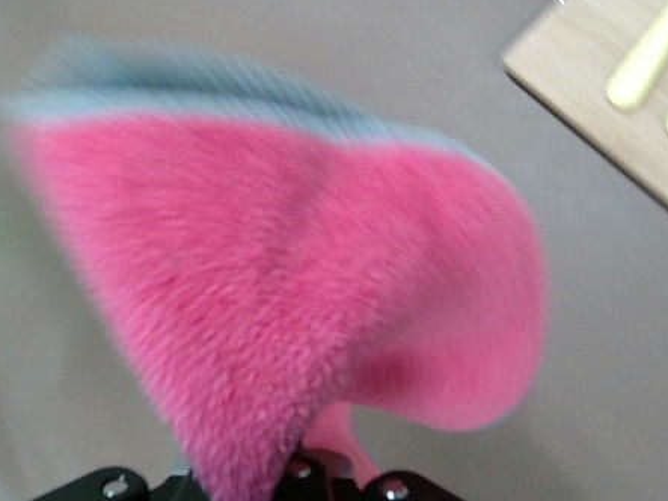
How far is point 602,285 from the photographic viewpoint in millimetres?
422

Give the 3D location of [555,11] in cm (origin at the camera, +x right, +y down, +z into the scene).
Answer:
(17.2, -18.6, 44.5)

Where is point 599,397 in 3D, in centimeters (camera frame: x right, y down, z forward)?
(18.3, 10.1, 41.5)

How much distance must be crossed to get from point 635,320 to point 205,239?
0.37 meters

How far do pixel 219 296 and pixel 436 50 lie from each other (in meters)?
0.42

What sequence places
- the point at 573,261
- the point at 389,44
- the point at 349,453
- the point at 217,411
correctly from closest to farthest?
the point at 217,411 → the point at 349,453 → the point at 573,261 → the point at 389,44

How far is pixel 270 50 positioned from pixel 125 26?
202mm

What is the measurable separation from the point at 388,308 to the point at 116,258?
6.6 cm

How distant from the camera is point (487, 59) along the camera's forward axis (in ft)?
1.56

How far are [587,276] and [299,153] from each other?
0.34m

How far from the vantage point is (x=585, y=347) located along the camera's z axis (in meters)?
0.42

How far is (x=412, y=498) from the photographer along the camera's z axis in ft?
0.36

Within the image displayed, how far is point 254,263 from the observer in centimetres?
13.6

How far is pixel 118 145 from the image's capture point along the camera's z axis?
144mm

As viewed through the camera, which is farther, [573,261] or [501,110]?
[501,110]

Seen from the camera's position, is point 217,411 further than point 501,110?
No

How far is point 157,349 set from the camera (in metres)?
0.12

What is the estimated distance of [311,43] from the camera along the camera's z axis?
54.2 centimetres

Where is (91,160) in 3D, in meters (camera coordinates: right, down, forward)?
(-0.061, -0.022, 0.142)

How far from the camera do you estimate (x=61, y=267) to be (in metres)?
0.63

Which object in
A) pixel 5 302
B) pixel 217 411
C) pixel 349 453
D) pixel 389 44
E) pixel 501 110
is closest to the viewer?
pixel 217 411

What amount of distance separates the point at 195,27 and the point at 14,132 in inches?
10.62

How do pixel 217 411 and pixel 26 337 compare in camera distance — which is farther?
pixel 26 337
